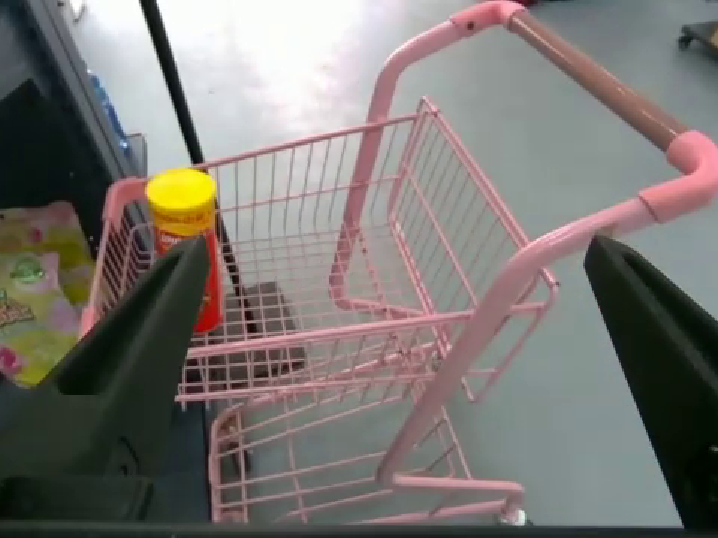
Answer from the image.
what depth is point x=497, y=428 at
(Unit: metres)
Approximately 1.148 metres.

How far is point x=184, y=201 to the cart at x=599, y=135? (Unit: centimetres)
They're about 206.1 centimetres apart.

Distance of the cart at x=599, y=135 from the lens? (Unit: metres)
Roughly 2.092 metres from the viewpoint.

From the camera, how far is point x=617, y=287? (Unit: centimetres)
10.6 centimetres, roughly.

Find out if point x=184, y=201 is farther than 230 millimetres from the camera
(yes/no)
yes

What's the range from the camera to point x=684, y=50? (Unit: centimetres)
Approximately 255.6 centimetres.

